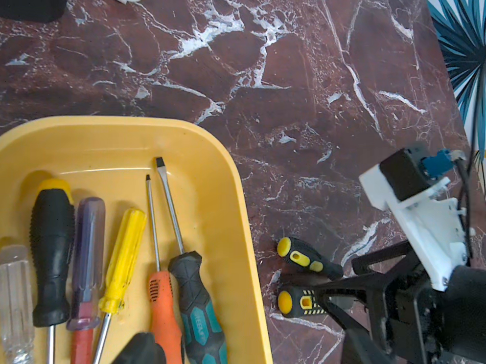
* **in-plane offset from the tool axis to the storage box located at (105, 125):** 0.091 m left and 0.012 m up.
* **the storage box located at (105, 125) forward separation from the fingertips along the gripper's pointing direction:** 0.133 m.
